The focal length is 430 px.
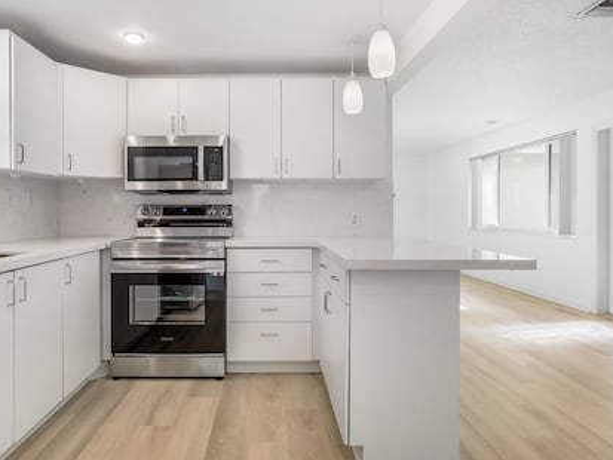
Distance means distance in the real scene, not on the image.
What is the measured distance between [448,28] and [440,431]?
6.57 feet

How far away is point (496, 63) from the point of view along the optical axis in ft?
12.5

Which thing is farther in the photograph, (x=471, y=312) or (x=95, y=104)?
(x=471, y=312)

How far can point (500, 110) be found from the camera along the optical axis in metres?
5.64

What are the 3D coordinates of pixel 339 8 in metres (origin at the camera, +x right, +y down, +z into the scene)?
(0.18, -1.29, 2.52)

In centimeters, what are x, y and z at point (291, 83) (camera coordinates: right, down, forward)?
(-12, -111, 328)

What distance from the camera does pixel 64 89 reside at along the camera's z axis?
2841 millimetres

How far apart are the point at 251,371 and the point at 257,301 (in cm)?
50

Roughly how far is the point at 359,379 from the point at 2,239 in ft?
7.95

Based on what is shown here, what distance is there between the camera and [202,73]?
3.58 metres

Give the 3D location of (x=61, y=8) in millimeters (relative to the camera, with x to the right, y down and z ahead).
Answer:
(-1435, -1299, 2397)

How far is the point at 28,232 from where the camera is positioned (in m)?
2.99

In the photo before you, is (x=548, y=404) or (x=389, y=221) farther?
(x=389, y=221)

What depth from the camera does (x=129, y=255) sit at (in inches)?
111

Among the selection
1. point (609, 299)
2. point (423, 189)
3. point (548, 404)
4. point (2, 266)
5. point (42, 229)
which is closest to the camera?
point (2, 266)

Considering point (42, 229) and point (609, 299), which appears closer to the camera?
point (42, 229)

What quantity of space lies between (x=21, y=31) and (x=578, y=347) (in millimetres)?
4785

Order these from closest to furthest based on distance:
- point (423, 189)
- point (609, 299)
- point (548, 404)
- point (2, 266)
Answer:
point (2, 266) → point (548, 404) → point (609, 299) → point (423, 189)

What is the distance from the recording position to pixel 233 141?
325 centimetres

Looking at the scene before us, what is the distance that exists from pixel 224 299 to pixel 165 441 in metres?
1.01

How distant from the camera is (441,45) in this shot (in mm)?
2664

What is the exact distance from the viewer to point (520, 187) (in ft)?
22.4

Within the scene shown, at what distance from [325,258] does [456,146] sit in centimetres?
685
